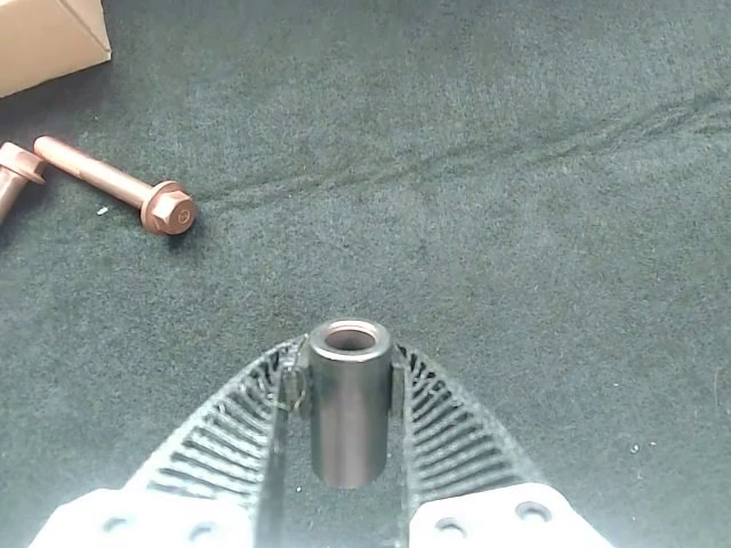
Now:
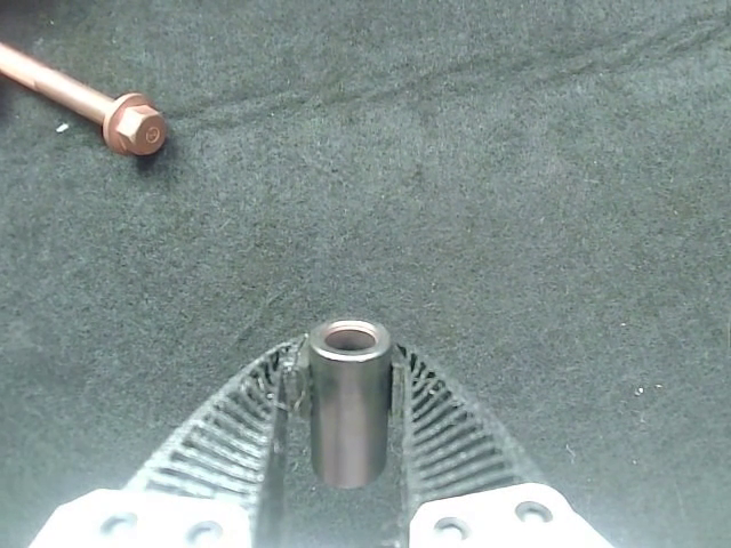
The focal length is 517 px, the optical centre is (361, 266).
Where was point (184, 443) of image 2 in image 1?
on the gripper
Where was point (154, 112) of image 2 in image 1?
[186, 196]
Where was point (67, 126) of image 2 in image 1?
[107, 209]
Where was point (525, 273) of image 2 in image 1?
[522, 337]
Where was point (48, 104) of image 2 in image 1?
[90, 190]
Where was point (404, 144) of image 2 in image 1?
[409, 221]
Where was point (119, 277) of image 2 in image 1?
[149, 346]
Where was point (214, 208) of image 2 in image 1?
[237, 281]
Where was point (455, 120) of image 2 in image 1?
[454, 199]
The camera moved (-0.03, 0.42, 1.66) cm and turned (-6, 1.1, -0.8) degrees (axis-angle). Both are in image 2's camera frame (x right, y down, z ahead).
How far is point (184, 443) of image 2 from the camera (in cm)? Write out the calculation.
Match in image 1: it moves with the camera, so can't triangulate
Depth by eye ≈ 9.1 cm
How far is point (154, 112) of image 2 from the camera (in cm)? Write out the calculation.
Match in image 1: (186, 196)
Lens distortion: small
Without the rotation = (186, 196) rotated by (6, -1.1, 0.8) degrees = (173, 137)
Parallax in y = 137 - 112 = 25 px
Pixels from centre = 137 - 266 = -129 px
Depth = (focal length × move down - pixels from centre × move ahead) / parallax = (517 × 0.42 - (-129) × 1.66) / 25 = (217.14 - (-214.14)) / 25 = 431.28 / 25 = 17.3 cm
